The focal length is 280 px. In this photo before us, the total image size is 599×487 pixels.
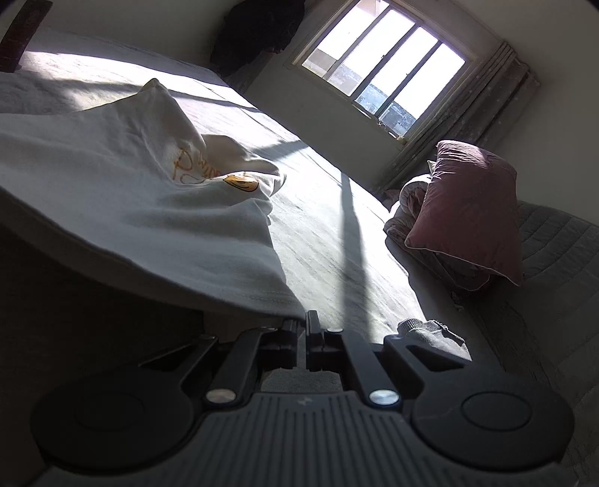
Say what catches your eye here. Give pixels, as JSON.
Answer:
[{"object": "window", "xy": [382, 67]}, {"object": "shirt", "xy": [124, 210]}]

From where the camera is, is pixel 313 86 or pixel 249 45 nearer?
pixel 249 45

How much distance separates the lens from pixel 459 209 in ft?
2.54

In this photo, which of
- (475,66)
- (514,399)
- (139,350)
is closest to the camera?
(514,399)

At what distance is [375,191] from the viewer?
2394 mm

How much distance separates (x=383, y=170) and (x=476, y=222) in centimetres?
185.6

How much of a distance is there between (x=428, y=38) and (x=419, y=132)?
117.1 cm

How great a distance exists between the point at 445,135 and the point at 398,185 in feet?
2.14

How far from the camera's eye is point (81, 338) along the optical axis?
0.12 metres

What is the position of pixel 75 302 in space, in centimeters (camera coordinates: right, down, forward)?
(-15.0, 3.5, 13.6)

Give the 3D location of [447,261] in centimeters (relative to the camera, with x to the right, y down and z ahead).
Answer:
(54.9, 4.7, 95.8)

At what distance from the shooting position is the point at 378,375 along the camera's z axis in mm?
64

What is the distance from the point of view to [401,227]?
0.99 metres

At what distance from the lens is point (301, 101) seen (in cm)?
244.6

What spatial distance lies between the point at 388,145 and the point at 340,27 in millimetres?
1405

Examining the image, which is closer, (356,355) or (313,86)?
(356,355)

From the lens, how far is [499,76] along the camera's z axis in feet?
5.74

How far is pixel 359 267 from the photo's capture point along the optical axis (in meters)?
0.52
